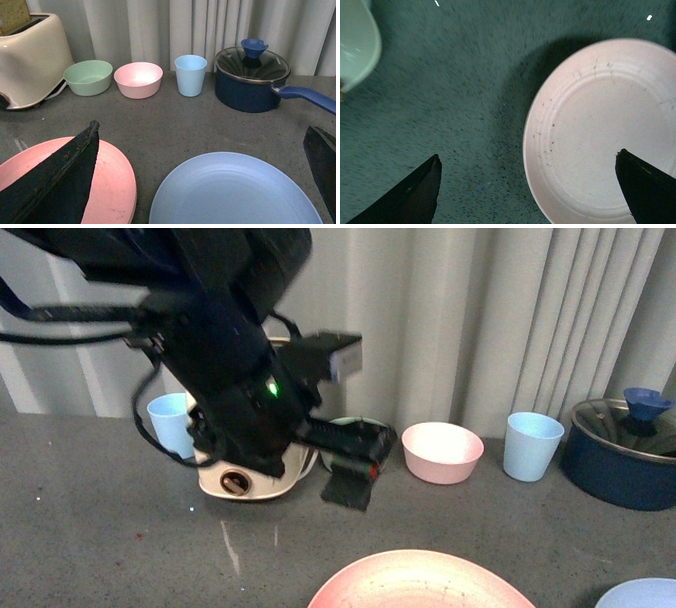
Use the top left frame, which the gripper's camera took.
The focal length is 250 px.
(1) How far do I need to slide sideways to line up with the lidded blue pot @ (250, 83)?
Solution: Right by 13.9 centimeters
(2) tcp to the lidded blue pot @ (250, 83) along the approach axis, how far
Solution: 36.2 centimeters
